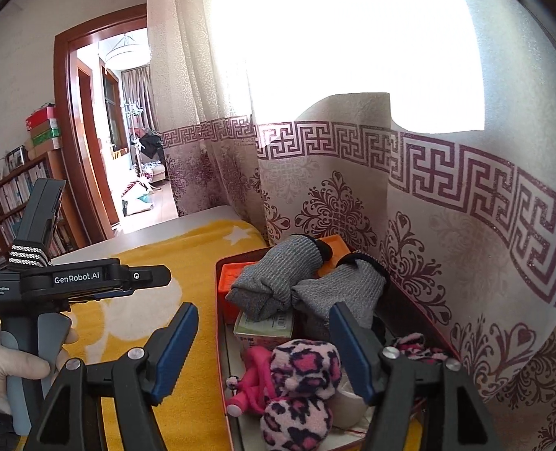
the depth at the doorway at (x=122, y=137)?
=> 138.0 in.
the depth at the patterned curtain at (x=421, y=198)?
=> 6.3 in.
the depth at the small carton at (x=268, y=322)?
=> 7.9 in.
the depth at pixel (x=248, y=120)?
=> 17.0 in.
the depth at pixel (x=395, y=307)?
=> 8.3 in.
